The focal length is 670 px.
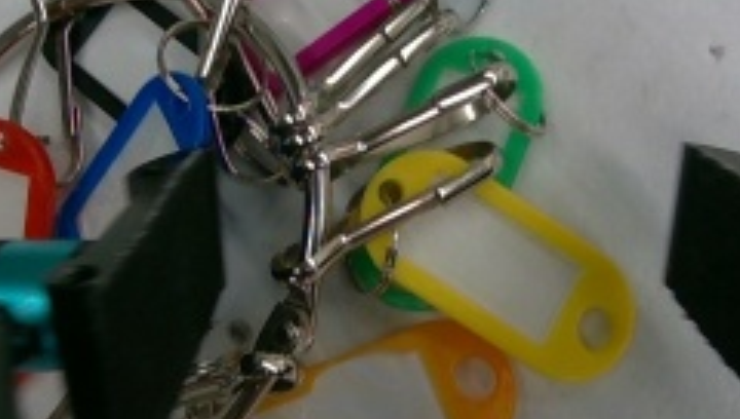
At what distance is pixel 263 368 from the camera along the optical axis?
0.11 meters

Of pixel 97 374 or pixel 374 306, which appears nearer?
pixel 97 374

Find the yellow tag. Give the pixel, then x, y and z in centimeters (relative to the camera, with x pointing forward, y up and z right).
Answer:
[525, 272], at (10.7, -1.0, 2.5)

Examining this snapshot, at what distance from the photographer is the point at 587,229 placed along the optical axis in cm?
11.3

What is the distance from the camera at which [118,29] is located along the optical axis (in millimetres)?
123

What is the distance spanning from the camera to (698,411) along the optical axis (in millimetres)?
108

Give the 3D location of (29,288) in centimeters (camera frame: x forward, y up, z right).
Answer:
(7.0, -0.8, -3.5)

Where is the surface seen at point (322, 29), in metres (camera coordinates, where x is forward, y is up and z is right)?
(0.119, 0.032, -0.009)

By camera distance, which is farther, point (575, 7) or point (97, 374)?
point (575, 7)

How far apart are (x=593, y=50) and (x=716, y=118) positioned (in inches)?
0.93

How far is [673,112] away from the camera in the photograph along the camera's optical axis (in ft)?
0.37

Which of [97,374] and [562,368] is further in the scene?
[562,368]

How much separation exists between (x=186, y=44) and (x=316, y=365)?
0.06 m

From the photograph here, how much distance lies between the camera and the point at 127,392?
2.61 inches

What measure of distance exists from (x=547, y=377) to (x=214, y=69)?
0.07m

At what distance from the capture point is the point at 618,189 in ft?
0.37

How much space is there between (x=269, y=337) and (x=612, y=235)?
59mm

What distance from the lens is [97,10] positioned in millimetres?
123
